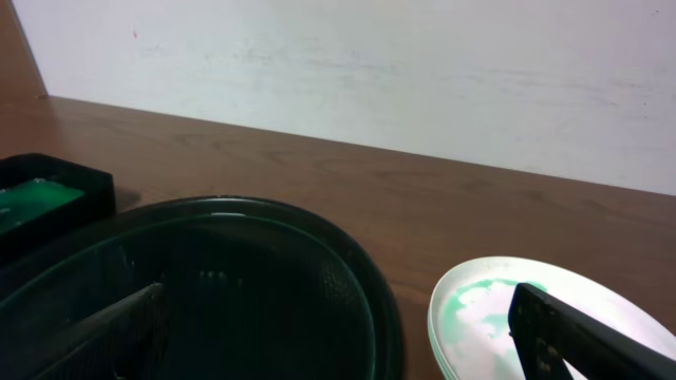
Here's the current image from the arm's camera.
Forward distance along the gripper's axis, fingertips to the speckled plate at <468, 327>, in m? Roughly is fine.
0.14

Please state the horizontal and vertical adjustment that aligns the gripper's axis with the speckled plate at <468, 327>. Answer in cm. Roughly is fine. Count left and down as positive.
-11, 15

